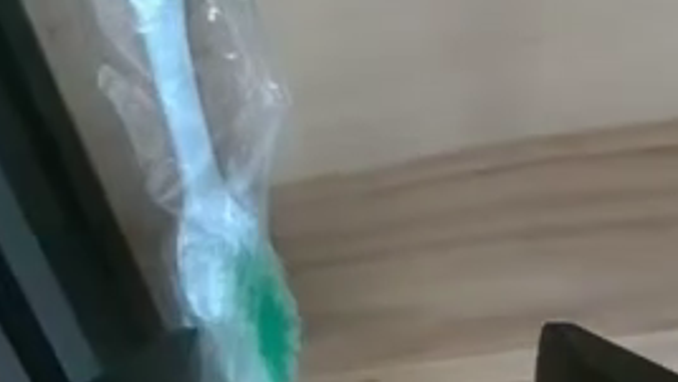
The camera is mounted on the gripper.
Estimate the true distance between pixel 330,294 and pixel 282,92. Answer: I get 1.4 inches.
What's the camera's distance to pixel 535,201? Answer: Its depth is about 4.7 inches.
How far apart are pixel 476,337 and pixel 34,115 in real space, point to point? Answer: Roughly 3.0 inches.
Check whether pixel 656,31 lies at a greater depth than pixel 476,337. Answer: No
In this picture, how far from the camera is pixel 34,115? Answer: Roughly 4.6 inches.
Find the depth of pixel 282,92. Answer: Maybe 4.5 inches.
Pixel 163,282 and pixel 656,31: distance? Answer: Around 3.3 inches, point to point.
